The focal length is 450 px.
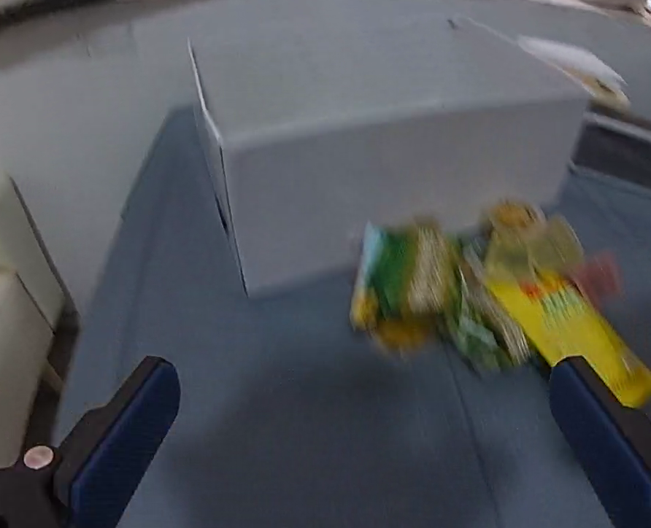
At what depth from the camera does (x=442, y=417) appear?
0.245 meters

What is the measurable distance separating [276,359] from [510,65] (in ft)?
1.096

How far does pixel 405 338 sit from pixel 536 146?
17.8 cm

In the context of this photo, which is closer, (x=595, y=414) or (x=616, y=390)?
(x=595, y=414)

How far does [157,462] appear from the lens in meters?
0.224

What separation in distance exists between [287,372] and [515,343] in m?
0.137

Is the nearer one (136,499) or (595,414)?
(595,414)

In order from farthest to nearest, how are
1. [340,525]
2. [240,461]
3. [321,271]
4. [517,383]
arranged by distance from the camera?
[321,271] → [517,383] → [240,461] → [340,525]

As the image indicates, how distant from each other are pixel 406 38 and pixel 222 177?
0.945ft

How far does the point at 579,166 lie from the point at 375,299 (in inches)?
12.08

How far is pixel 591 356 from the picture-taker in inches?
9.63

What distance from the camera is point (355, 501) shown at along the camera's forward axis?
0.696 ft

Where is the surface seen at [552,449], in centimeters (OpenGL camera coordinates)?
(12.9, -11.2, -22.3)

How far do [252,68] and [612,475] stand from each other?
415 millimetres

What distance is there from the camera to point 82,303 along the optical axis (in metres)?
0.911

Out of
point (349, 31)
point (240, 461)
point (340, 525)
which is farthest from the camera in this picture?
point (349, 31)

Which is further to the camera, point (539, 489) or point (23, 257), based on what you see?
point (23, 257)

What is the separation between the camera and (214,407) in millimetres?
251

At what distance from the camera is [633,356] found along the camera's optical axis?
0.254m

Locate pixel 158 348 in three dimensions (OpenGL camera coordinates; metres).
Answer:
(-0.110, -0.056, -0.278)

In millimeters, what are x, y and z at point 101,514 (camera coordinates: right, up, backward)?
(-44, -49, -69)

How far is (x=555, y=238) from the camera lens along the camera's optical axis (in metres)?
0.304

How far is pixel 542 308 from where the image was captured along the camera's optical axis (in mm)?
267
